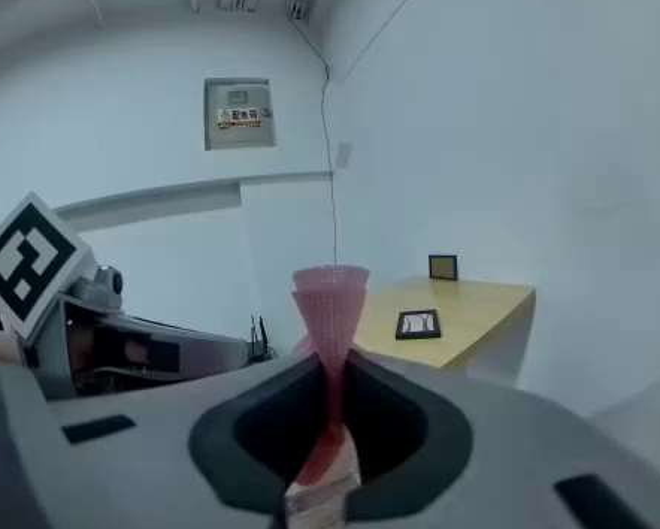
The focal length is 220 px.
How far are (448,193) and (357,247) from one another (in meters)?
0.819

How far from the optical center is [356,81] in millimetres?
1190

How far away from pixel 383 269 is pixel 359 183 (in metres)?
0.594

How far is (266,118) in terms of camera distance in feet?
4.436

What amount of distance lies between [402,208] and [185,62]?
1787mm

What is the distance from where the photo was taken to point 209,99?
1.194 metres

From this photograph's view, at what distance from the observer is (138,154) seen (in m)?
1.028

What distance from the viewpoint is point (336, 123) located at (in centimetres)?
143.0

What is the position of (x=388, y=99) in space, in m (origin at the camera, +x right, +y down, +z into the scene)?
(0.320, -0.885, 1.002)

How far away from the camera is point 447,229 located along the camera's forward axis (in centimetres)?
91.0

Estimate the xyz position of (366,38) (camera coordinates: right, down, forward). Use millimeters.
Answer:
(224, -1383, 977)

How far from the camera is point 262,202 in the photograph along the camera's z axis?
1398 millimetres

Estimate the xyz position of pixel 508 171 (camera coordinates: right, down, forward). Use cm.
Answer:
(61.4, -30.6, 60.6)

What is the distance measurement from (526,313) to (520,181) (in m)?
0.450

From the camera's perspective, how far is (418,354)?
455mm

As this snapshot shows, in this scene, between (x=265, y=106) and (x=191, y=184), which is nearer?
(x=191, y=184)

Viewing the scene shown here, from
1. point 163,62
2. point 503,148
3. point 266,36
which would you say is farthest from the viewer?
point 266,36

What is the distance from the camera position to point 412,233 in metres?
1.104

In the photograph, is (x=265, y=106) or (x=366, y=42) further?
(x=265, y=106)

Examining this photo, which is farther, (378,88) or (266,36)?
(266,36)

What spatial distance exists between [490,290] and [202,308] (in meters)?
1.538

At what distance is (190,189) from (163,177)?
19.2 cm

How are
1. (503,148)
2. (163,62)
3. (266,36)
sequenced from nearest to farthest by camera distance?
(503,148)
(163,62)
(266,36)
